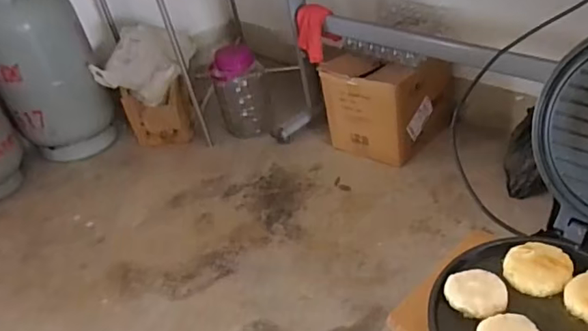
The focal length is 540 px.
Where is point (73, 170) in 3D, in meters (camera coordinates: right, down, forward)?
(-0.722, 0.023, 1.984)

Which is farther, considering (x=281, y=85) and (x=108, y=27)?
(x=281, y=85)

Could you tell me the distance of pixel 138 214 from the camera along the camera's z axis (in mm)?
1714

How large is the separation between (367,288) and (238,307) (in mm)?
309

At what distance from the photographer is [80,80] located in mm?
1982

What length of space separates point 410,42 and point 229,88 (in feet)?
2.15

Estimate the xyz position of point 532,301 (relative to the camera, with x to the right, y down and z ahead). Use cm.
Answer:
(27.5, 15.7, 58.2)

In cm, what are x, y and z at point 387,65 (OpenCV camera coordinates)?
(27.9, -29.2, 159.7)

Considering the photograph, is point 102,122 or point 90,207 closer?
point 90,207

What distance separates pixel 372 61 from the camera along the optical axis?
1665mm

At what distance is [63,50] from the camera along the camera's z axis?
75.18 inches

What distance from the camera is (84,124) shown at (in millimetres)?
2040

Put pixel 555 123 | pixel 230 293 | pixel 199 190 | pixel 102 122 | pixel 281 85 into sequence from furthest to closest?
pixel 281 85 → pixel 102 122 → pixel 199 190 → pixel 230 293 → pixel 555 123

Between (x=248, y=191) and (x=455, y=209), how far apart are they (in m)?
0.63

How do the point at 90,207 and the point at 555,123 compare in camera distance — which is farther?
the point at 90,207

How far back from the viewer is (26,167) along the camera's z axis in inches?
77.80

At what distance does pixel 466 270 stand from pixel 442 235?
78.1cm

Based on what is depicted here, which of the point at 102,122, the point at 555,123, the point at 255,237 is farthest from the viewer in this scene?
the point at 102,122

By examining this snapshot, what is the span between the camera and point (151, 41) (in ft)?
6.26

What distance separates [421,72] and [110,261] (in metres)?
1.03

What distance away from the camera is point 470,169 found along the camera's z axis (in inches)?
61.48

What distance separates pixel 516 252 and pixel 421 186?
0.95 meters

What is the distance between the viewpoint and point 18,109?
191.4cm
